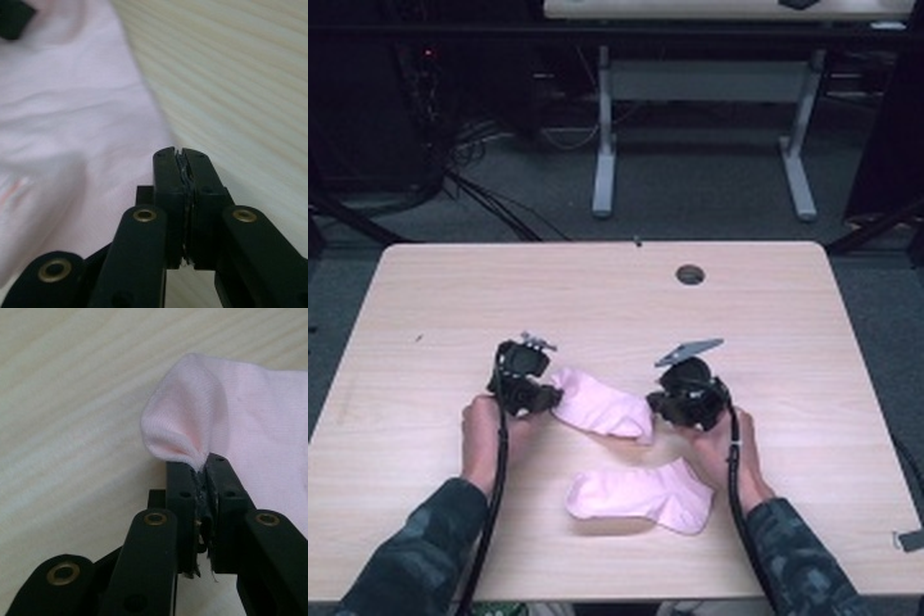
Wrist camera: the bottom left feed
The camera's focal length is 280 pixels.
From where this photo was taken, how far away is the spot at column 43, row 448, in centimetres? 11.9
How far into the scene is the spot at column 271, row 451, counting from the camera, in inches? 4.1
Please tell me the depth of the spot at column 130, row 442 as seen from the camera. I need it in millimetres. 120
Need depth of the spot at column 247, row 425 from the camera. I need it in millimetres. 107
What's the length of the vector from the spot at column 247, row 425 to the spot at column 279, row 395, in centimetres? 2.1
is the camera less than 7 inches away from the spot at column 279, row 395 yes
